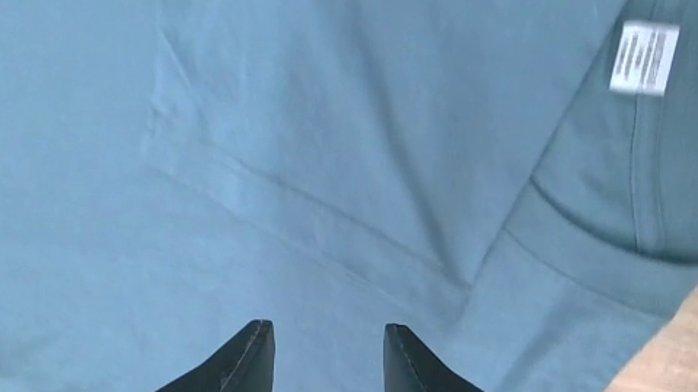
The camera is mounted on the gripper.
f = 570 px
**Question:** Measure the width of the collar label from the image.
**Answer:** Approx. 2.1 centimeters

